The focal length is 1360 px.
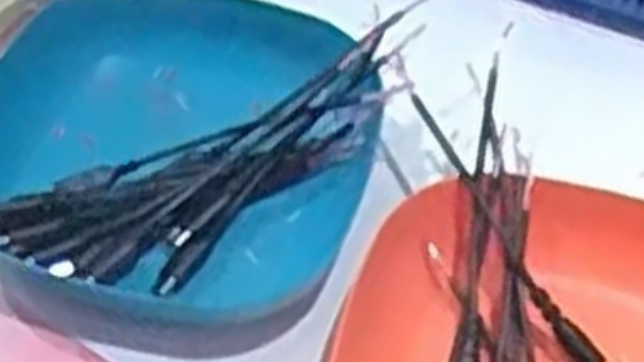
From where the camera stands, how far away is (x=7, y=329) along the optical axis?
1.447ft

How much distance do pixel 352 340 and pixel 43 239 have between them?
0.353 feet

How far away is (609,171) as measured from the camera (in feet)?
1.650

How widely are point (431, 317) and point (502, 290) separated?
0.025 meters

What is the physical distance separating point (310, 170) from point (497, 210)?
0.216ft

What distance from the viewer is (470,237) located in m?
0.454

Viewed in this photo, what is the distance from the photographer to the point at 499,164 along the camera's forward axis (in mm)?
459

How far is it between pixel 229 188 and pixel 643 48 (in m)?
0.180

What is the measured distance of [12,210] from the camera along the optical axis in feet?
1.458

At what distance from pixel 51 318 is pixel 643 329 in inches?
7.49

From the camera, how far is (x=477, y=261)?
1.489 feet

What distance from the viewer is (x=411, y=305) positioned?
0.445 meters

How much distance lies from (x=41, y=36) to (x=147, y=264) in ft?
0.311

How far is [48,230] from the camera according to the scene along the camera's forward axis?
0.449m

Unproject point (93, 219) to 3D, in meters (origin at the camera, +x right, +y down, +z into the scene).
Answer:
(-0.077, 0.013, 0.455)

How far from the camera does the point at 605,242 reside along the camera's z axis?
0.453m

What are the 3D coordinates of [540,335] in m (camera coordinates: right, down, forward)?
(0.069, 0.050, 0.447)

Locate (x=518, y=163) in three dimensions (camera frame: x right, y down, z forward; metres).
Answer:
(0.064, -0.006, 0.460)
